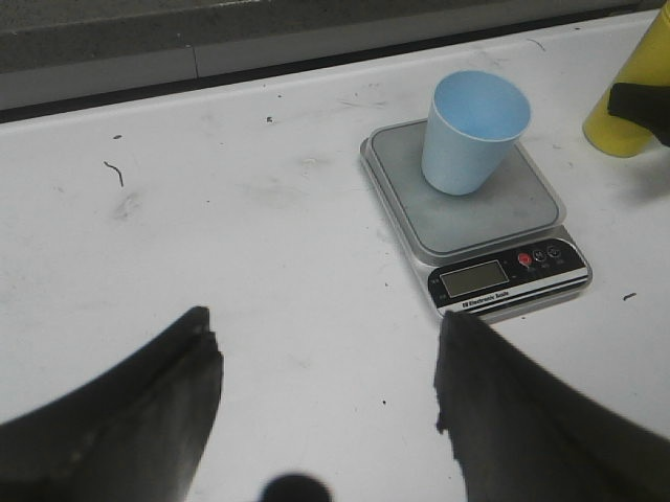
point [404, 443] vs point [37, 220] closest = point [404, 443]
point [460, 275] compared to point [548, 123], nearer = point [460, 275]
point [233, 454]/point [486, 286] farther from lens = point [486, 286]
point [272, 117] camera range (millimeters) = 528
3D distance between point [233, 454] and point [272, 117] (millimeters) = 320
